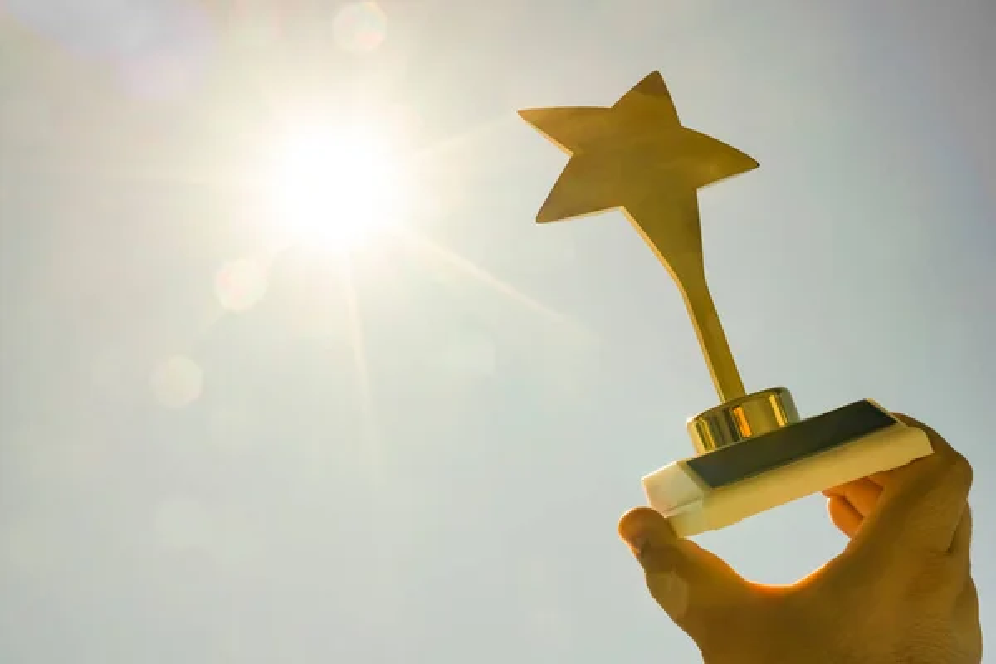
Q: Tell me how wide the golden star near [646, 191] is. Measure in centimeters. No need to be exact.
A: ~7 centimeters
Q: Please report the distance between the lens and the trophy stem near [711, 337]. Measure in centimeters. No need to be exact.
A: ~33 centimeters
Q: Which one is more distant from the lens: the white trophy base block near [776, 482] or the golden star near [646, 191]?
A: The golden star
